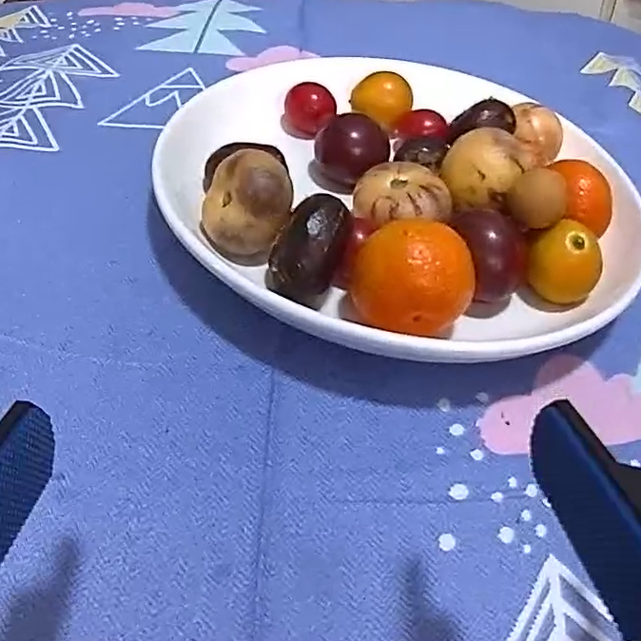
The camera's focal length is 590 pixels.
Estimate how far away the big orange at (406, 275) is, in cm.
22.2
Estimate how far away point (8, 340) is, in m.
0.224
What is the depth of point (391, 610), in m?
0.156
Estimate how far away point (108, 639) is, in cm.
13.9
